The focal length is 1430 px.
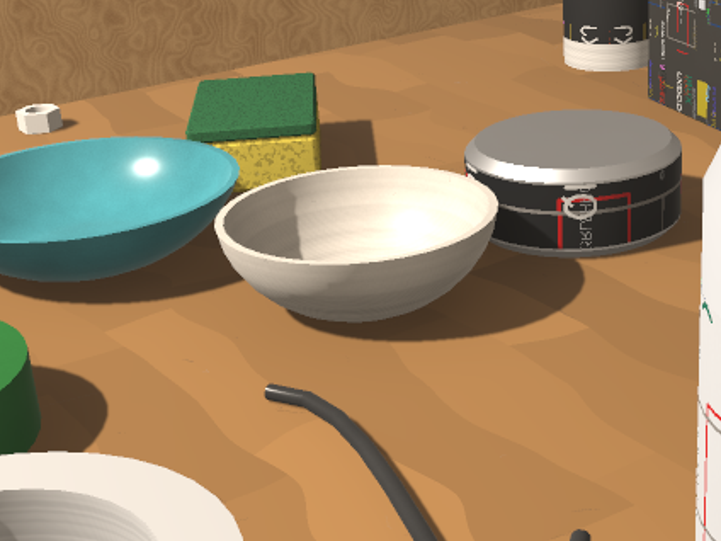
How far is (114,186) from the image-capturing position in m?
0.615

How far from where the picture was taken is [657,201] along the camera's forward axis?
0.532 m

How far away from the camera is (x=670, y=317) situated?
479 mm

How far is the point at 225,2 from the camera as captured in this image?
91.6 centimetres

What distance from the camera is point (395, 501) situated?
0.377 meters

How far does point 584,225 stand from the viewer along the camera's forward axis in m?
0.525

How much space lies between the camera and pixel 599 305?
0.492m
